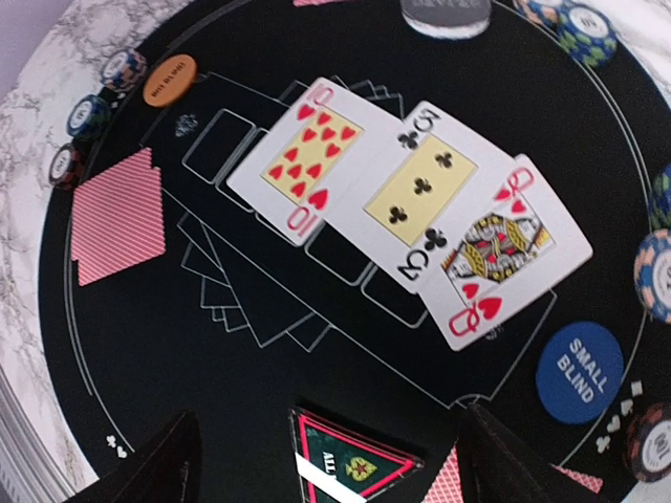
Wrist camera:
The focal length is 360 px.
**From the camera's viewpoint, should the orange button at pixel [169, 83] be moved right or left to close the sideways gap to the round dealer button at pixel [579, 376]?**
Right.

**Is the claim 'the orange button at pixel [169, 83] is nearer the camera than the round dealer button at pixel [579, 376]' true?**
No.

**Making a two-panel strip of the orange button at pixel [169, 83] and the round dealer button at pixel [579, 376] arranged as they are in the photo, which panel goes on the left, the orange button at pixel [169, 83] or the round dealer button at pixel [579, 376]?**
The orange button.

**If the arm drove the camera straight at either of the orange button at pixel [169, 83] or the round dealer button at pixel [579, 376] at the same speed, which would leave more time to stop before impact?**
The orange button.

